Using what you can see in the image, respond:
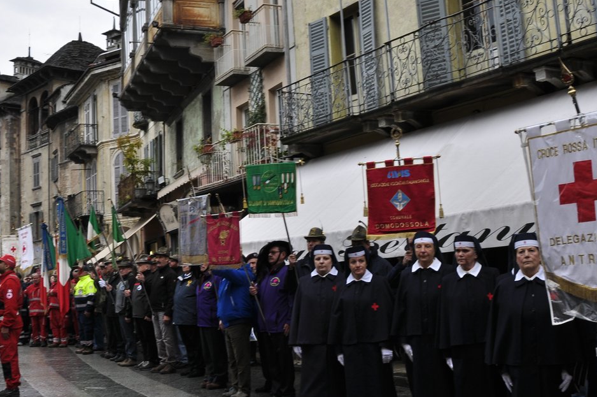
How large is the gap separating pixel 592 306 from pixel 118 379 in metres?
10.0

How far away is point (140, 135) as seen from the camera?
37.1 metres

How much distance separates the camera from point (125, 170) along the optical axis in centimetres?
3897

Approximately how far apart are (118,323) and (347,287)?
36.9 ft

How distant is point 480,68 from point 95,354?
1120 cm

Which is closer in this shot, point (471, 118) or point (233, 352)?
point (233, 352)

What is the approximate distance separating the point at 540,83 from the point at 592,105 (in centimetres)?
137

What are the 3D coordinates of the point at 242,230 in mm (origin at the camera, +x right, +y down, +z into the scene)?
(-1254, 718, 19129)

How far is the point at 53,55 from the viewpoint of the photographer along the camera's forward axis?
186 ft

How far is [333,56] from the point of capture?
61.5 feet

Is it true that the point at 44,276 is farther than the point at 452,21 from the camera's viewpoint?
Yes

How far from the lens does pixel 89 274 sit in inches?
835

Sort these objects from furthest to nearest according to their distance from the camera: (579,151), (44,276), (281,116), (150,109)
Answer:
(150,109), (44,276), (281,116), (579,151)

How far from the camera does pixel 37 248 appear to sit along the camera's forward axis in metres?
52.6

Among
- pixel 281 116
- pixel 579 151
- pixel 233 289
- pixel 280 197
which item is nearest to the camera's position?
pixel 579 151

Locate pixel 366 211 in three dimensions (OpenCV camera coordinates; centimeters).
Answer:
(103, 20, 1291)

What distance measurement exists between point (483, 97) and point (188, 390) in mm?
6755

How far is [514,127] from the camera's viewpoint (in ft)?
42.4

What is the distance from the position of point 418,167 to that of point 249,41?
10650 millimetres

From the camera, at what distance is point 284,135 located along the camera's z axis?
1880 centimetres

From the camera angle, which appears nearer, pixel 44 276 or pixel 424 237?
pixel 424 237

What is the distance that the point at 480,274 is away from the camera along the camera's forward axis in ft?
26.0

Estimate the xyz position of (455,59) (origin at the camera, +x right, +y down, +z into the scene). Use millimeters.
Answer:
(2758, -2440, 14966)
